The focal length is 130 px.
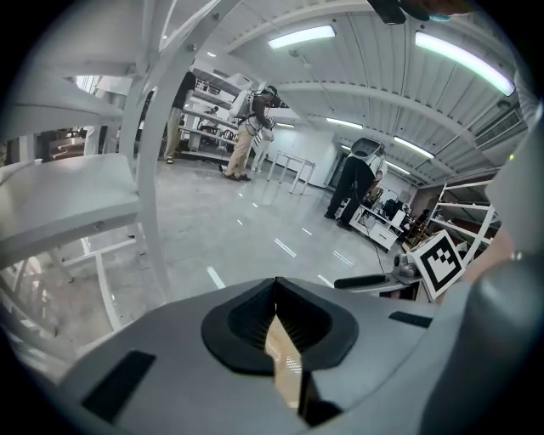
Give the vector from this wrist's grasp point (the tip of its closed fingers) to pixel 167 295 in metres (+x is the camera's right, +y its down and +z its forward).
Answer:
(-0.393, 0.237, 0.236)

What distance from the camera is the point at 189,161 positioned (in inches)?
87.12

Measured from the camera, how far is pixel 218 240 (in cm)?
71.4

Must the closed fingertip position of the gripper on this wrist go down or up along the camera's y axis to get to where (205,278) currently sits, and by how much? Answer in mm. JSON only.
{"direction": "down", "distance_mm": 214}

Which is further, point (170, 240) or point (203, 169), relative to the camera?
point (203, 169)

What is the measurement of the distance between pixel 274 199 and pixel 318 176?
402.8 centimetres

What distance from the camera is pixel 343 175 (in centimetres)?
174.9

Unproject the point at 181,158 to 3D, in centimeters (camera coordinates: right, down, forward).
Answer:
(-197.9, -123.8, 228.9)

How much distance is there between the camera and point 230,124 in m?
2.524

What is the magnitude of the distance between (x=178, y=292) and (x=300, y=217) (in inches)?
56.07

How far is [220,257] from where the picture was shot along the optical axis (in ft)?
2.012

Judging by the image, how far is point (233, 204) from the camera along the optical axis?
122.8cm

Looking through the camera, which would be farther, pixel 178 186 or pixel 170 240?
pixel 178 186

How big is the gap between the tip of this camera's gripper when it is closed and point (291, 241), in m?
0.910

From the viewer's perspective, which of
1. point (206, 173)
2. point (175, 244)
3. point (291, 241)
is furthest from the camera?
point (206, 173)

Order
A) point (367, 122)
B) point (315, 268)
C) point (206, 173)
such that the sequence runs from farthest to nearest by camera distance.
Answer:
1. point (367, 122)
2. point (206, 173)
3. point (315, 268)

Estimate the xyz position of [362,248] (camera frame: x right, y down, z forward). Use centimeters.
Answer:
(112.9, 41.6, 142.1)

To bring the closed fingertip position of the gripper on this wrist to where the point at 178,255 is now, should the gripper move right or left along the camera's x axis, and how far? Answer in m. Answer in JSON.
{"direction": "left", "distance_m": 0.458}

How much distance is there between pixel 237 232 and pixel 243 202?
568 millimetres

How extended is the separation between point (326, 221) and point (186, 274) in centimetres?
182.6

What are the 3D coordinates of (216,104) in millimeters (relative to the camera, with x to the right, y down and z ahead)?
(-1355, -2655, 2327)

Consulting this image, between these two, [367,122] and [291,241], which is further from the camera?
[367,122]

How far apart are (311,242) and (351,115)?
4.656 m

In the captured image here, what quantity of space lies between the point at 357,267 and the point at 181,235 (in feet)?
4.471

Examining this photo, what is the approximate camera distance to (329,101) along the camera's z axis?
116.59 inches

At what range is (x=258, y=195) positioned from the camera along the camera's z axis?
5.789 feet

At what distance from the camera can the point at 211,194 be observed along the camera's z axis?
125.8cm
